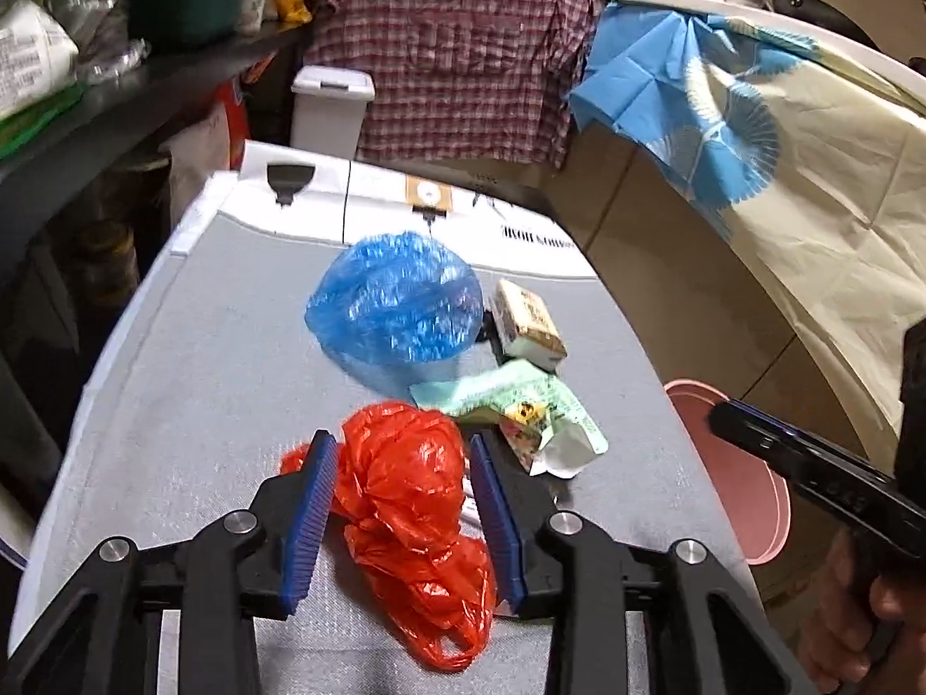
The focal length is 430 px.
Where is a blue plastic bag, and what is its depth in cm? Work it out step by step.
Pixel: (398, 304)
Edge pixels: (308, 301), (482, 295)
Span in the image = sqrt((482 - 308)^2 + (301 - 295)^2) = 174 px
True span: about 12.9 cm
Distance = focal length * true span / span in the image = 430 * 12.9 / 174 = 31.9 cm
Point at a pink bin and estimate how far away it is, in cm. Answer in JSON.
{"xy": [749, 494], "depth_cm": 40.1}
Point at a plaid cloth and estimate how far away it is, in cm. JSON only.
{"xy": [461, 38], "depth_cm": 96.6}
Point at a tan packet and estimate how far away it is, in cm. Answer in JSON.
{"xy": [528, 321], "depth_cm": 33.5}
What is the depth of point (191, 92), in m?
0.337
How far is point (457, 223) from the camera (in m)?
0.486
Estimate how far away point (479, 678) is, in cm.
16.3
